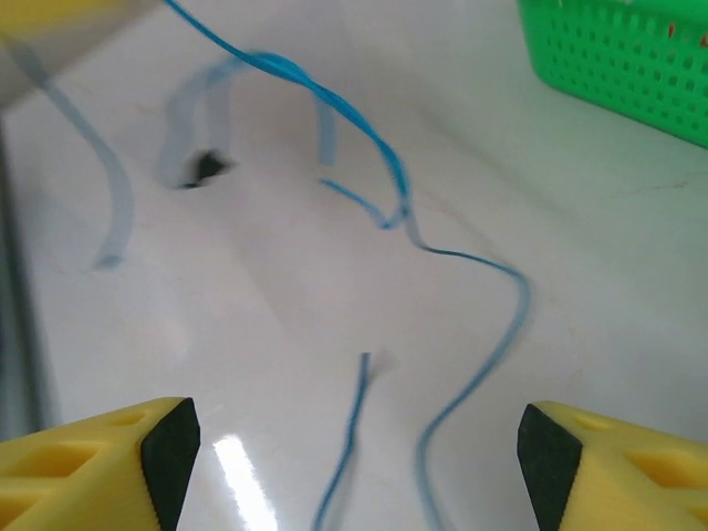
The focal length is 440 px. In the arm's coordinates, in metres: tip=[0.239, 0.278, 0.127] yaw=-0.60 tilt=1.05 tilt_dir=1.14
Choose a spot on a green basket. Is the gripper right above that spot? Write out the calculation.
Green basket: pixel (633, 58)
Going straight down, the gripper lands at: (428, 477)
Error right in the picture: about 0.115 m
Error up in the picture: about 0.165 m
Picture right, in the arm's axes = (cos(yaw), sin(yaw)) = (cos(-0.60), sin(-0.60)) = (0.825, -0.565)
Picture up, in the arm's axes = (-sin(yaw), cos(yaw)) = (0.565, 0.825)
Move = error right * picture right + error up * picture up = 0.115 * (0.825, -0.565) + 0.165 * (0.565, 0.825) = (0.188, 0.071) m
New position = tip + move = (0.239, 0.278) + (0.188, 0.071) = (0.427, 0.349) m
Distance to move = sqrt(0.188^2 + 0.071^2) = 0.201 m
Lined up (within 0.02 m)? 0.201 >= 0.02, so no
